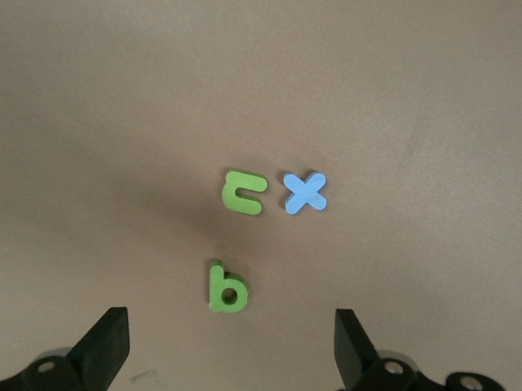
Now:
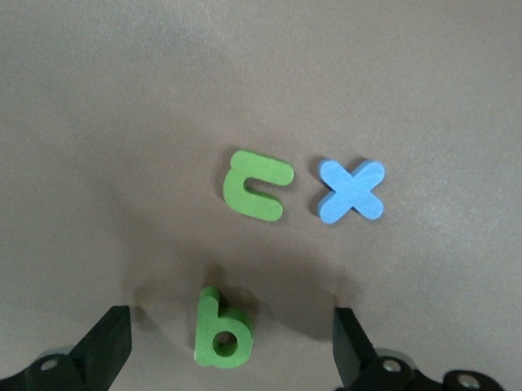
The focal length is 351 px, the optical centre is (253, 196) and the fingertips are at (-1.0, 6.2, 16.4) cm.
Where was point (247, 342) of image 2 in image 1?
[244, 294]
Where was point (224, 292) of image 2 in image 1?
[226, 261]
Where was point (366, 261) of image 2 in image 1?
[320, 237]
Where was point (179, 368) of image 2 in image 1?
[199, 315]
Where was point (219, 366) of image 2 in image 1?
[226, 311]
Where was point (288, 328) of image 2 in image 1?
[272, 284]
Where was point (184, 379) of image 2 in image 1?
[202, 321]
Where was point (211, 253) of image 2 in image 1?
[216, 236]
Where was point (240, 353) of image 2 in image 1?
[239, 302]
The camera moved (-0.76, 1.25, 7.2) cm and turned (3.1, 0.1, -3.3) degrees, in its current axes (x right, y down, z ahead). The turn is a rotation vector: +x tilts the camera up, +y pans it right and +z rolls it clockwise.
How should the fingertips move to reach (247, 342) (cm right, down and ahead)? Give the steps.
In image 1: (244, 294)
Lens distortion: small
Corrected for the turn = (244, 294) rotated by (-3.1, -0.1, 3.3) degrees = (237, 314)
Shift in y = 314 − 342 = -28 px
Pixels from centre = 314 − 196 = 118 px
Depth = (focal length × move down − pixels from centre × move ahead) / shift = (351 × 1.25 − 118 × 7.2) / (-28) = (438.75 − 849.6) / (-28) = -410.85 / (-28) = 14.7 cm
Right of the camera = (x − centre x) × depth / focal length = (247 − 253) × 14.7 / 351 = -0.3 cm
Down from the camera = (y − centre y) × depth / focal length = (342 − 196) × 14.7 / 351 = 6.1 cm
Offset = (right, down, depth) − fingertips = (-0.3, 6.1, 14.7) − (-1.0, 6.2, 16.4) = (0.7, -0.1, -1.7) cm
Would the fingertips close on that exact spot? yes
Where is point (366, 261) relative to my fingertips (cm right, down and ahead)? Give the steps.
In image 1: (320, 237)
Lens distortion: small
Corrected for the turn = (320, 237) rotated by (-3.1, -0.1, 3.3) degrees = (317, 260)
Shift in x = 317 − 366 = -49 px
Pixels from centre = 317 − 253 = 64 px
Depth = (focal length × move right − pixels from centre × move ahead) / shift = (351 × (-0.76) − 64 × 7.2) / (-49) = (-266.76 − 460.8) / (-49) = -727.56 / (-49) = 14.8 cm
Right of the camera = (x − centre x) × depth / focal length = (366 − 253) × 14.8 / 351 = 4.8 cm
Down from the camera = (y − centre y) × depth / focal length = (261 − 196) × 14.8 / 351 = 2.7 cm
Offset = (right, down, depth) − fingertips = (4.8, 2.7, 14.8) − (-1.0, 6.2, 16.4) = (5.8, -3.5, -1.6) cm
Would the fingertips close on that exact spot? no
